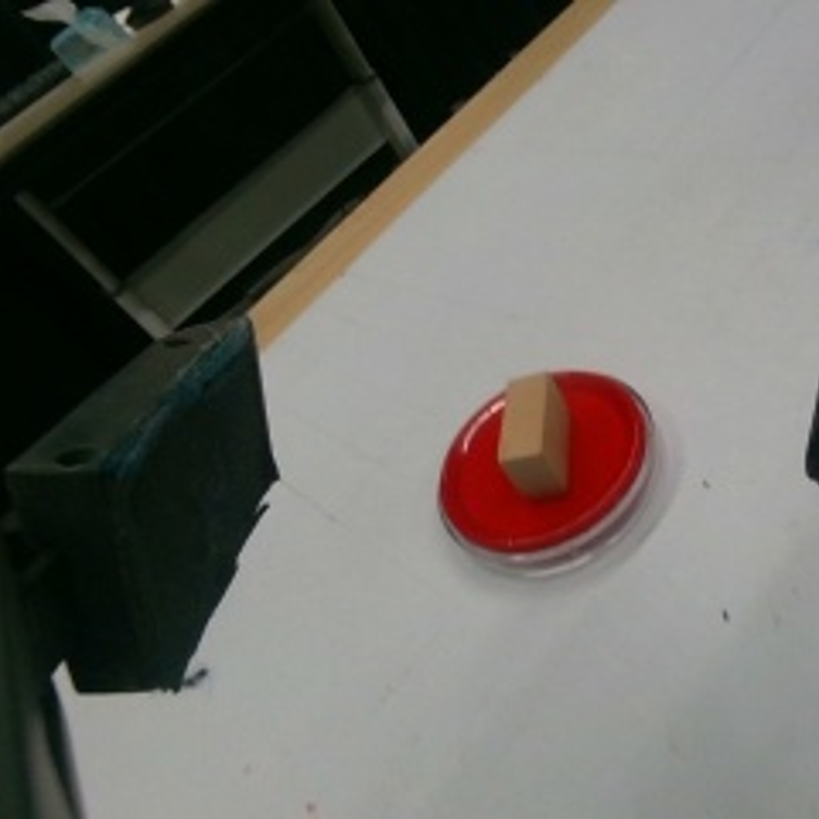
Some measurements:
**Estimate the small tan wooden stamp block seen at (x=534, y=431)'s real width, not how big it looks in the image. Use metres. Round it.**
0.02 m

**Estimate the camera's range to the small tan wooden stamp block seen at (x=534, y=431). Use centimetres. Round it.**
23 cm

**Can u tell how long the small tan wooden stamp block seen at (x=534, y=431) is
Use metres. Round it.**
0.04 m

